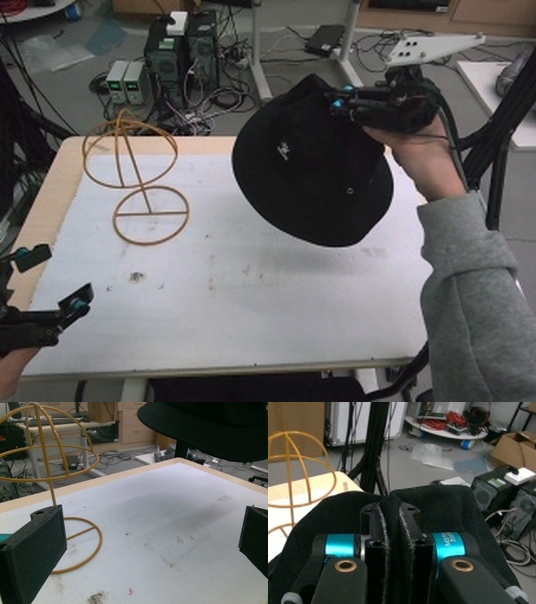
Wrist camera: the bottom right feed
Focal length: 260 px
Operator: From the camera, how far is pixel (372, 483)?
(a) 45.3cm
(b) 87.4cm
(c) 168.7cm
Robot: (c)
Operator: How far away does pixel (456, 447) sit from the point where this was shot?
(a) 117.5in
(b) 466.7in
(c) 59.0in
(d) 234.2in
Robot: (a)
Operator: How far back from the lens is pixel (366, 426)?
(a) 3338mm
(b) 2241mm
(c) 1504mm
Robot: (b)
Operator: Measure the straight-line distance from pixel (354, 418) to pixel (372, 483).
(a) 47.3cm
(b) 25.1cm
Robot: (a)
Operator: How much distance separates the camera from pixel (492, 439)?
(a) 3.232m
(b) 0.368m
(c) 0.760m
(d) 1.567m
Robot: (a)
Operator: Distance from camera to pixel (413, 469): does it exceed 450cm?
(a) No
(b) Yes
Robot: (a)
